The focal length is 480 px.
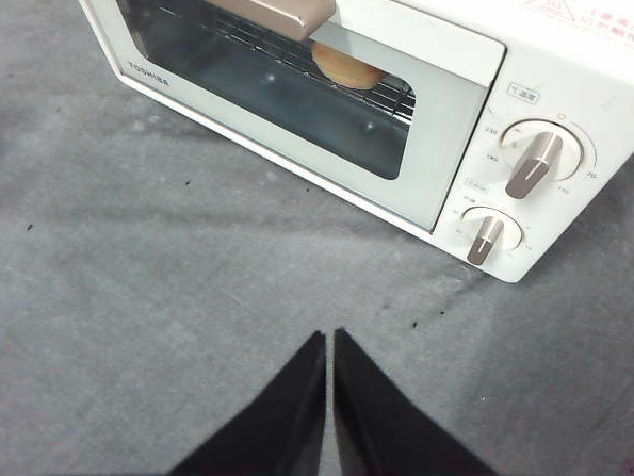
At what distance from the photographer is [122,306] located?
1.152 feet

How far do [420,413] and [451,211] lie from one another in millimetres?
233

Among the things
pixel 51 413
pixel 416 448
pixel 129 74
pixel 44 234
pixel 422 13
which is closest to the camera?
pixel 416 448

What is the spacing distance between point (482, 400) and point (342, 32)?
24.4 cm

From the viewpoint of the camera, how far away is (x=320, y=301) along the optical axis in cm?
35.1

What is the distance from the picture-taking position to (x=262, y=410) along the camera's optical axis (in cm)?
8.3

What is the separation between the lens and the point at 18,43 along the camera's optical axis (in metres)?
0.482

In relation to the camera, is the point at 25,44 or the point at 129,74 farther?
the point at 25,44

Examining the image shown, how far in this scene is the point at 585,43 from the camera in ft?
0.604

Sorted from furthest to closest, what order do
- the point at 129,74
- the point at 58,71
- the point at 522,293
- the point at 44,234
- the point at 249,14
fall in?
the point at 58,71 > the point at 129,74 > the point at 44,234 > the point at 522,293 > the point at 249,14

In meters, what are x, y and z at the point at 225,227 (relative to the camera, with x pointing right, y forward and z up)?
(-0.072, 0.381, 0.008)

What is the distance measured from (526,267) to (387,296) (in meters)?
0.099

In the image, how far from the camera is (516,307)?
13.68 inches

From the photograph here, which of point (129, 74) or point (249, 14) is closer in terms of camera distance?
point (249, 14)

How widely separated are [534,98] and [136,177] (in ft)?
1.033

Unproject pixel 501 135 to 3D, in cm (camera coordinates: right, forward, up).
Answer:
(8.9, 23.0, 4.9)

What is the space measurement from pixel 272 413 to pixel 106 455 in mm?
276

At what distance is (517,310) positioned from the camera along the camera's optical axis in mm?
346

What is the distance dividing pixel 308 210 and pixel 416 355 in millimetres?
140

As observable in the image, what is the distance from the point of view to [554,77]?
0.629 feet

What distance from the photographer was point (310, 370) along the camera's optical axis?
0.098m

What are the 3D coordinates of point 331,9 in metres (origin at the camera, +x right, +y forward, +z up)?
(0.007, 0.223, 0.107)

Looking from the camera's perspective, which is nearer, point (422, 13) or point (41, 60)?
point (422, 13)
